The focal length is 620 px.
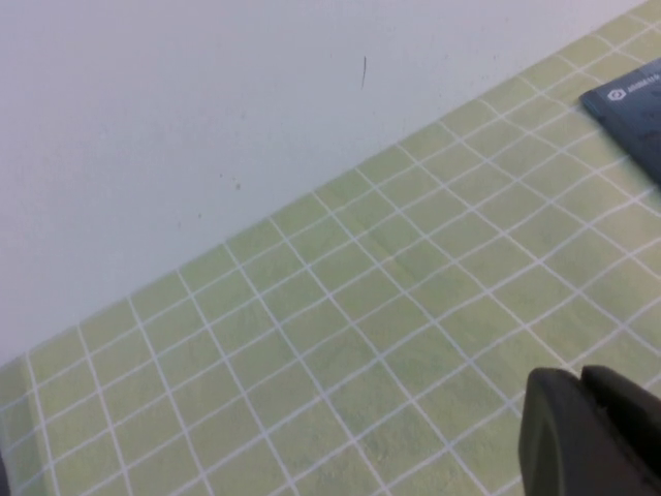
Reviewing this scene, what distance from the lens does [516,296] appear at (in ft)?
1.604

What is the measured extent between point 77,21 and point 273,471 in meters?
0.338

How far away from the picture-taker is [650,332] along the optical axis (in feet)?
1.455

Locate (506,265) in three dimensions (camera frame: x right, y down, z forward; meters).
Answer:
(0.147, 0.007, 0.513)

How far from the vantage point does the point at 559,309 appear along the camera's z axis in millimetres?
474

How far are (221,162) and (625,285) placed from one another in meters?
0.351

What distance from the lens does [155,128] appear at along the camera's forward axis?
0.514 meters

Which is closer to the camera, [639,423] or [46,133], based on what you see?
[639,423]

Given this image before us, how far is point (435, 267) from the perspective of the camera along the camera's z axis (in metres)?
0.529

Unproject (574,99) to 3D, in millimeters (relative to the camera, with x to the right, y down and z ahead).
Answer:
(253, -160, 643)

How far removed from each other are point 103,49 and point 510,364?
0.370 metres

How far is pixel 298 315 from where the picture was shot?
52.8cm

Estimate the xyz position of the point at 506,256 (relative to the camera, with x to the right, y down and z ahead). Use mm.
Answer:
(149, 0, 519)

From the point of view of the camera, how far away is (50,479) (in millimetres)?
475

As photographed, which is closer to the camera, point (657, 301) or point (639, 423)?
point (639, 423)

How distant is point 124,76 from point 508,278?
337 millimetres

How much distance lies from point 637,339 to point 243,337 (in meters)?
0.301

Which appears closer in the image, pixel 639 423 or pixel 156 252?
pixel 639 423

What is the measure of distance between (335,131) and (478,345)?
262 mm

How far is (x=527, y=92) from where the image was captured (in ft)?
2.199

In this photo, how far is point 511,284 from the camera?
1.634ft
